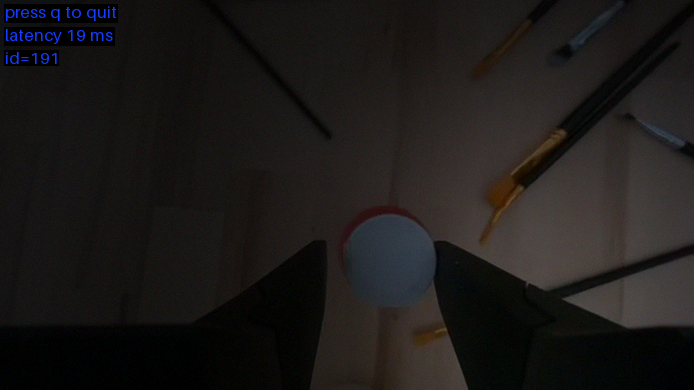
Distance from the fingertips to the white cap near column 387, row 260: 0.8 centimeters.
